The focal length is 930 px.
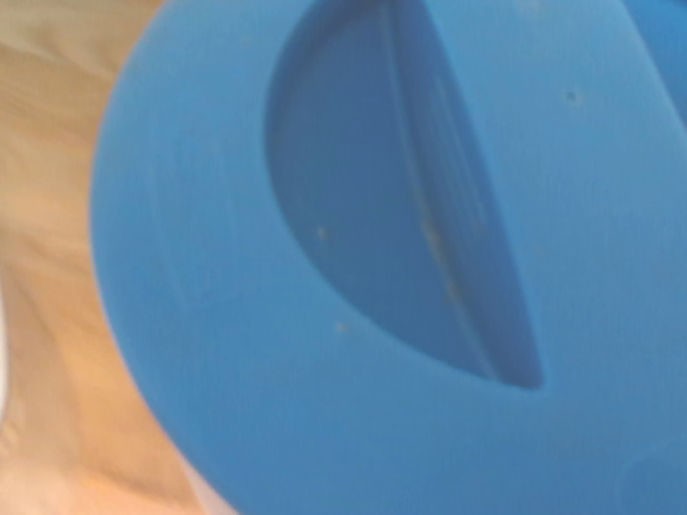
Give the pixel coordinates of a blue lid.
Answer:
(477, 282)

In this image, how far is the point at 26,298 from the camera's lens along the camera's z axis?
17.63 inches

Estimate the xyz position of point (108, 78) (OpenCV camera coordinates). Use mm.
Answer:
(-125, -95, 496)

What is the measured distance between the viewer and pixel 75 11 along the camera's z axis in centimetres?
51.4

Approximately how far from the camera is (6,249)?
1.501ft

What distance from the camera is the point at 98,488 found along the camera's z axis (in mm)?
410

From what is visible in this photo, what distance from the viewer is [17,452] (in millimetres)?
392

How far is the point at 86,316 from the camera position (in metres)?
0.442

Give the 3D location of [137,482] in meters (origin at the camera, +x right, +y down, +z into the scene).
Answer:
(-0.092, 0.100, 0.412)

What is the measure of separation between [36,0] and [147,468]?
0.271 m

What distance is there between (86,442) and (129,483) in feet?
0.092

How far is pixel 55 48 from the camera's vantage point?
505 millimetres

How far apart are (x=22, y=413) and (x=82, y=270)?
90mm

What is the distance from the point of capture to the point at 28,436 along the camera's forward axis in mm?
390
